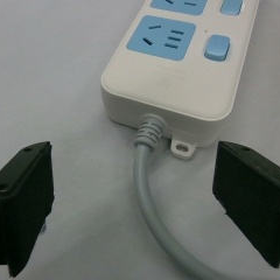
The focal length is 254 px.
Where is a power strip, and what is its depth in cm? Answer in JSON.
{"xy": [182, 64], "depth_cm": 14.0}
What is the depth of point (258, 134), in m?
0.147
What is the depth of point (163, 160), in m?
0.144
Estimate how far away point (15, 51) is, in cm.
20.0
